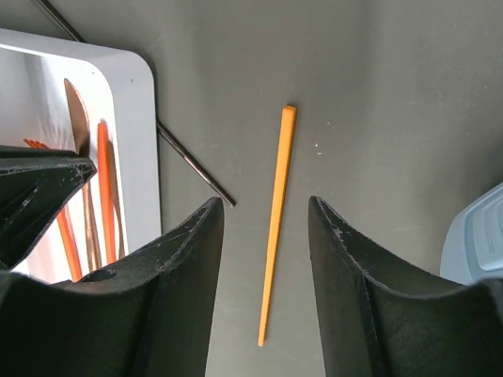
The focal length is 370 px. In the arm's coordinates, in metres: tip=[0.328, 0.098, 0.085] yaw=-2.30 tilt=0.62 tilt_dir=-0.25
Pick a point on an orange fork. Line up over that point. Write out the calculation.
Orange fork: pixel (72, 259)
Going straight down, the gripper lands at: (305, 151)
Gap right in the picture ≈ -0.194 m
Gap up in the picture ≈ -0.117 m
Picture right, in the arm's axes = (cos(yaw), sin(yaw)) = (cos(-2.30), sin(-2.30)) = (-0.666, -0.746)
Picture up, in the arm's axes = (-sin(yaw), cos(yaw)) = (0.746, -0.666)
Move = gap right × picture right + gap up × picture up = -0.194 × (-0.666, -0.746) + (-0.117) × (0.746, -0.666) = (0.042, 0.223) m
New position = tip + move = (0.328, 0.098) + (0.042, 0.223) = (0.370, 0.321) m
Distance to move = √(0.042² + 0.223²) = 0.227 m
Lined up before moving (within 0.02 m)? 0.227 ≥ 0.02, so no
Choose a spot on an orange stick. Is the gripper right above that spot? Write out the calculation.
Orange stick: pixel (288, 120)
Going straight down, the gripper lands at: (305, 151)
Gap right in the picture ≈ -0.009 m
Gap up in the picture ≈ 0.019 m
Picture right, in the arm's axes = (cos(yaw), sin(yaw)) = (cos(-2.30), sin(-2.30)) = (-0.666, -0.746)
Picture up, in the arm's axes = (-sin(yaw), cos(yaw)) = (0.746, -0.666)
Move = gap right × picture right + gap up × picture up = -0.009 × (-0.666, -0.746) + 0.019 × (0.746, -0.666) = (0.020, -0.006) m
New position = tip + move = (0.328, 0.098) + (0.020, -0.006) = (0.348, 0.092) m
Distance to move = √(0.020² + (-0.006)²) = 0.021 m
Lined up (within 0.02 m)? 0.021 ≥ 0.02, so no
